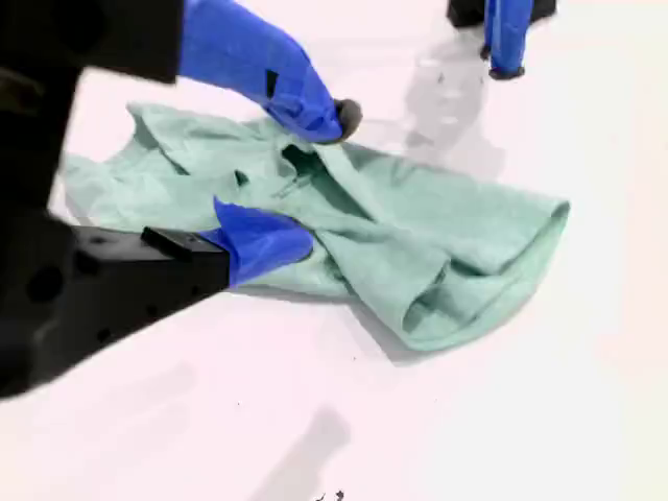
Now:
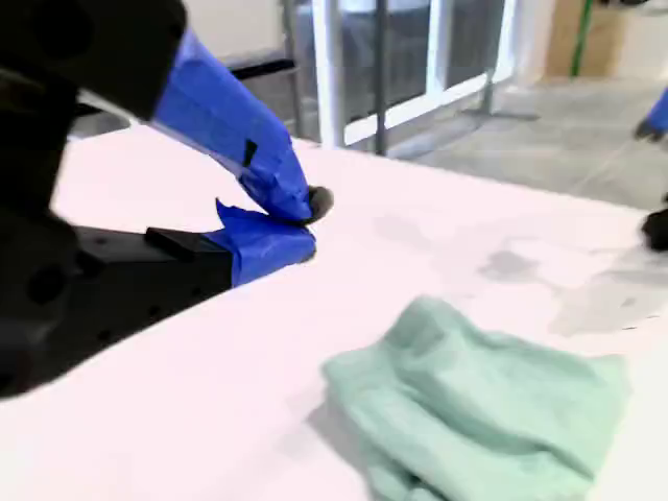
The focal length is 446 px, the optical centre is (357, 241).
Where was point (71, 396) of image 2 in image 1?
out of view
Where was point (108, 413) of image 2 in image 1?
out of view
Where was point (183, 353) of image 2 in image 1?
out of view
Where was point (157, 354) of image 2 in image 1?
out of view
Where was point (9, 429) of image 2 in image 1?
out of view
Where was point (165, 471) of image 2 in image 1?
out of view
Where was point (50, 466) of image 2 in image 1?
out of view
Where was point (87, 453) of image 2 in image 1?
out of view
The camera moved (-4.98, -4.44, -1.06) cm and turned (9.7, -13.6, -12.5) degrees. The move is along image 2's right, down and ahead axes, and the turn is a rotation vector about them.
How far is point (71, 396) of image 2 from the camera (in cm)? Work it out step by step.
Match in image 1: out of view, so can't triangulate
Depth: about 27.4 cm
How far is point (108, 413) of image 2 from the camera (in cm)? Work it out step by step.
Match in image 1: out of view, so can't triangulate
Depth: about 26.0 cm
